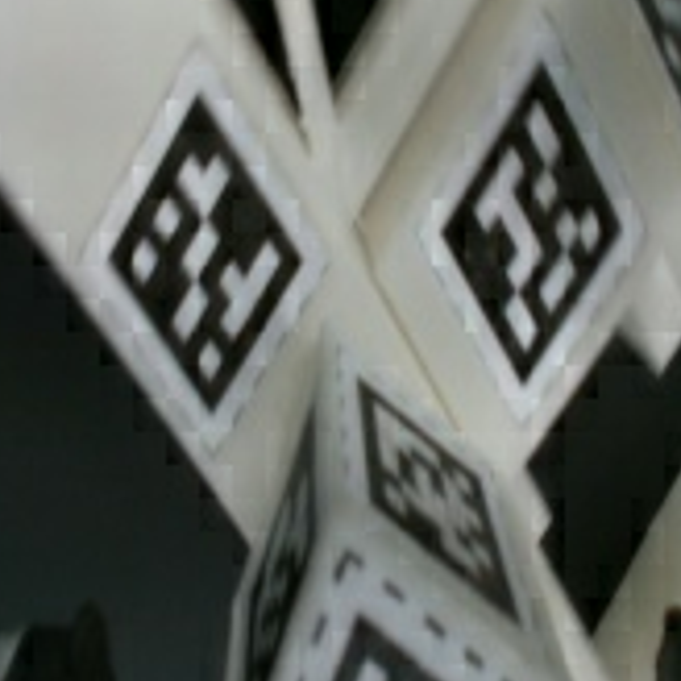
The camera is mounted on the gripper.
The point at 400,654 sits 7.4 centimetres from the camera.
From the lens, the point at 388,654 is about 7.4 centimetres away.
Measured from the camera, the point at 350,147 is 11.1 centimetres away.
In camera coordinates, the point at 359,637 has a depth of 7.3 centimetres.
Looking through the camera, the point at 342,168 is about 11.1 centimetres away.
